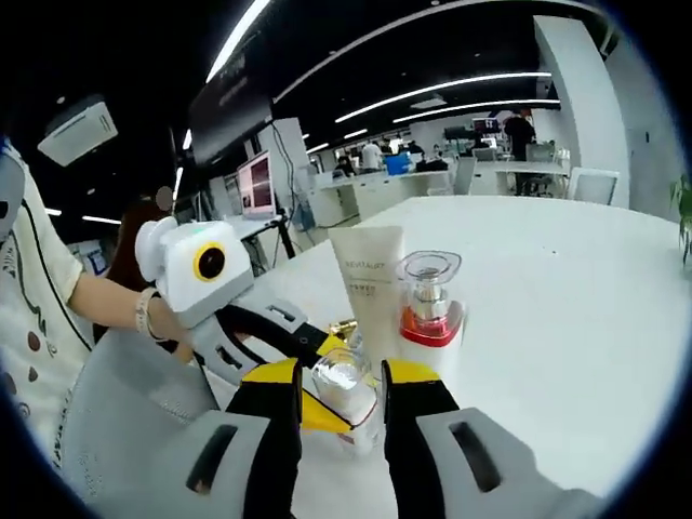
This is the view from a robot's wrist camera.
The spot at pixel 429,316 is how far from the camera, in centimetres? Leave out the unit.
12.9
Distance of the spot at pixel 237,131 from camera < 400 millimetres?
no
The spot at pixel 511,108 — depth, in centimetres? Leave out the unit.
300.6
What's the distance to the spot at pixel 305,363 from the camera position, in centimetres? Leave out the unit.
15.3
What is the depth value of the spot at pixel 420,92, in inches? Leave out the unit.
142.1
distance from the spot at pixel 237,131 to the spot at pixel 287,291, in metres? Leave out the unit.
0.560
